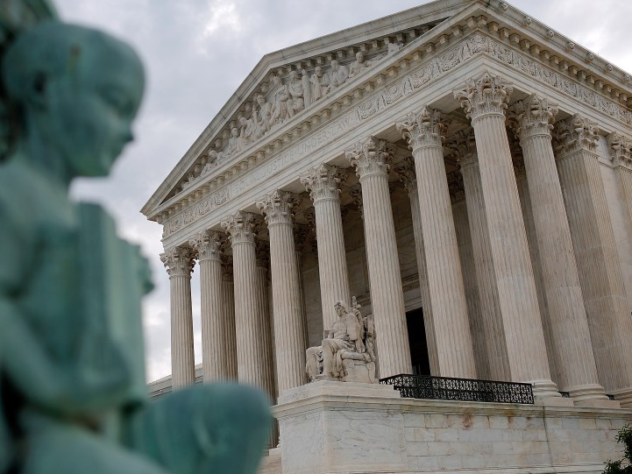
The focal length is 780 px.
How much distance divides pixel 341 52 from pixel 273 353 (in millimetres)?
14790

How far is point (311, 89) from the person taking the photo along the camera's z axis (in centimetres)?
3006

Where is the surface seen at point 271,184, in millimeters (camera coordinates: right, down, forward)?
(-1799, -2114, 31230)

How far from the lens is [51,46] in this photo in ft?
8.40

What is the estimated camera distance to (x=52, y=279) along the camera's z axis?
2.24 m

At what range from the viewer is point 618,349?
79.8ft

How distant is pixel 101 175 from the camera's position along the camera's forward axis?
2689 mm

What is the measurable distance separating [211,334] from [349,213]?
27.1 feet

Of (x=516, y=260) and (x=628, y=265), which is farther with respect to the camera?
(x=628, y=265)

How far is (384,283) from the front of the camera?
2522 cm

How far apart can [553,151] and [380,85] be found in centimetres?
634

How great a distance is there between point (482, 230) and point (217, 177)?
41.1 feet

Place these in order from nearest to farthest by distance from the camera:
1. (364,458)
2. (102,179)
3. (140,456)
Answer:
1. (140,456)
2. (102,179)
3. (364,458)

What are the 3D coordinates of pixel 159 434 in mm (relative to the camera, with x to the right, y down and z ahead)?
(-521, 655, 2571)

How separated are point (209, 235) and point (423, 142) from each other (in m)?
12.8

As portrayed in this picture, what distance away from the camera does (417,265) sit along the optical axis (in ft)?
98.6

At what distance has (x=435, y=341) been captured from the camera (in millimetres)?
27884

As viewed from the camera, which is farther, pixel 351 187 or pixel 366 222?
pixel 351 187

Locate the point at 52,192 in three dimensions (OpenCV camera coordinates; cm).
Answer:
(-84, -14, 245)

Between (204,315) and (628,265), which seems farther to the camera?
(204,315)

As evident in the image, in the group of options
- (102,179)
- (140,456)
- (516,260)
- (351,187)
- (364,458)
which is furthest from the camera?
(351,187)

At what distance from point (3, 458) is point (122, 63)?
1.32 m

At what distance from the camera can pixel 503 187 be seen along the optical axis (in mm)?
23238
